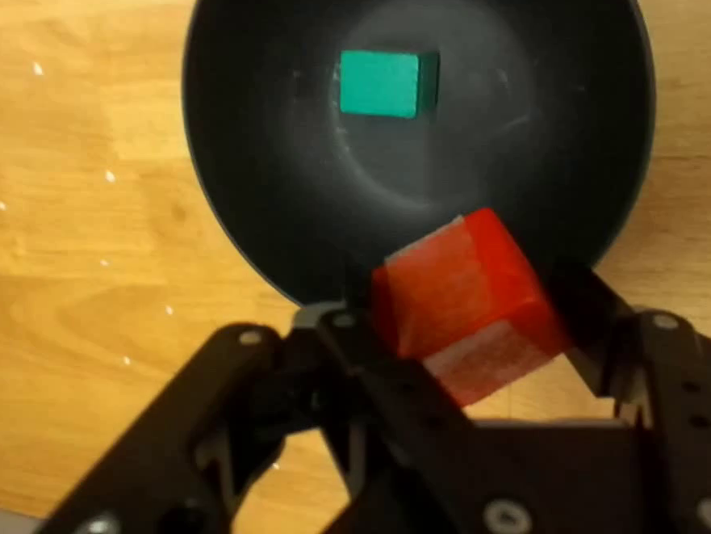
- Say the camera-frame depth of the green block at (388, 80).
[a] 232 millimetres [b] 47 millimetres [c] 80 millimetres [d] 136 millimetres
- [a] 232 millimetres
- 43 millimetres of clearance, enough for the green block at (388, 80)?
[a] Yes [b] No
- [a] Yes
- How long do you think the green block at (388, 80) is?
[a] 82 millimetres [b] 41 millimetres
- [b] 41 millimetres
